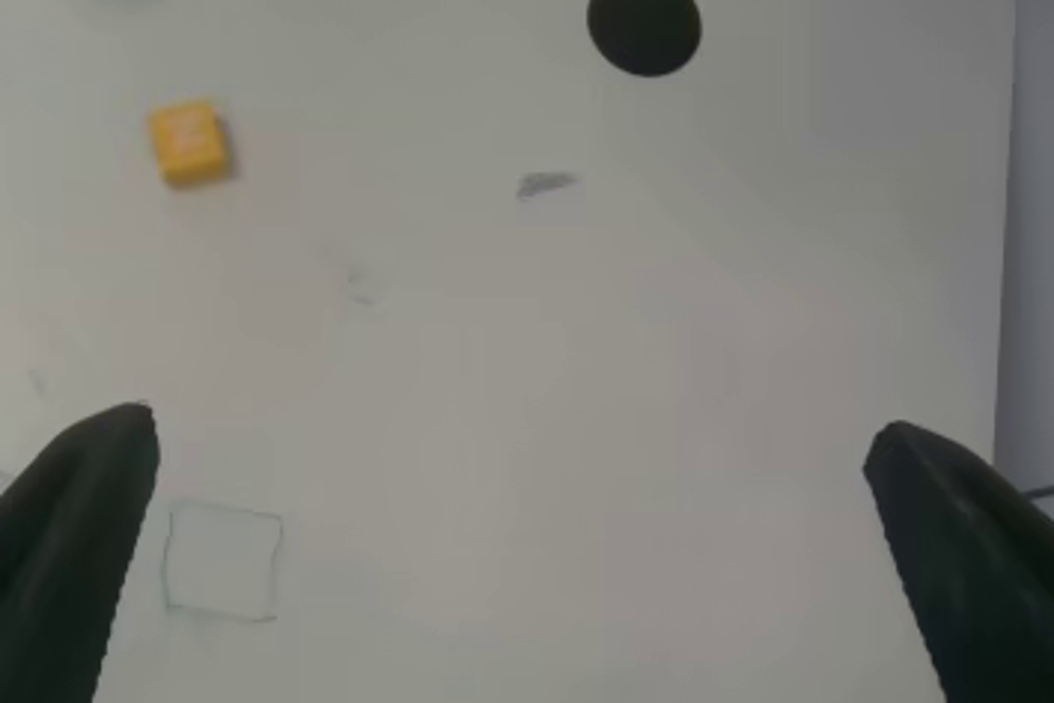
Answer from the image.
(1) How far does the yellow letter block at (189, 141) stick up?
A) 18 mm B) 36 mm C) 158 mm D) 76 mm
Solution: A) 18 mm
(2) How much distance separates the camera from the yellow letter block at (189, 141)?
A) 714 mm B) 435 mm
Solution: B) 435 mm
